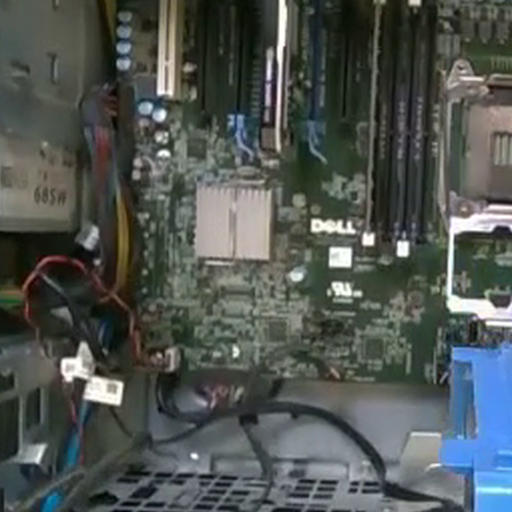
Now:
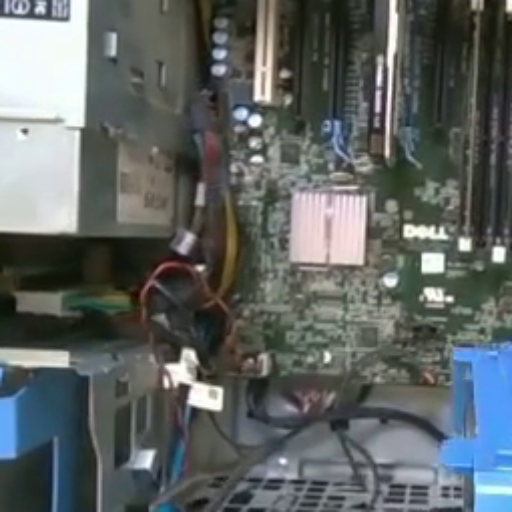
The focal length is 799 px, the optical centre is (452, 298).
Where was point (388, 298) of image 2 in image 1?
[296, 292]
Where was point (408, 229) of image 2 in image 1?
[316, 224]
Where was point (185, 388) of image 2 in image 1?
[81, 383]
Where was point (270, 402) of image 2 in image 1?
[179, 397]
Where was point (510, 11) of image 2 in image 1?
[414, 4]
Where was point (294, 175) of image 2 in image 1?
[200, 169]
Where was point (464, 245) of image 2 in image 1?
[368, 240]
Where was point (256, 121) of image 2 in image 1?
[160, 115]
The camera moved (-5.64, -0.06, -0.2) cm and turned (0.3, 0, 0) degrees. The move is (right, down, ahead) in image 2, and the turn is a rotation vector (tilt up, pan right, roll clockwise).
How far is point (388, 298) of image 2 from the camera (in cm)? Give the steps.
Same point in image 1: (296, 292)
Lens distortion: small
Without the rotation = (296, 292) rotated by (-0.3, 0, 0) degrees = (296, 296)
Disparity in x = 296 - 388 = -92 px
Pixels from centre = 296 - 452 = -156 px
Depth = (focal length · move right - pixels from centre · move ahead) / disparity = (799 · (-5.64) - (-156) · (-0.2)) / (-92) = (-4506.36 - 31.2) / (-92) = -4537.56 / (-92) = 49.3 cm
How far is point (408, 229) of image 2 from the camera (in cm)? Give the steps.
Same point in image 1: (316, 224)
Lens distortion: small
Without the rotation = (316, 224) rotated by (-0.3, 0, 0) degrees = (316, 228)
Disparity in x = 316 - 408 = -92 px
Pixels from centre = 316 - 452 = -136 px
Depth = (focal length · move right - pixels from centre · move ahead) / disparity = (799 · (-5.64) - (-136) · (-0.2)) / (-92) = (-4506.36 - 27.2) / (-92) = -4533.56 / (-92) = 49.3 cm
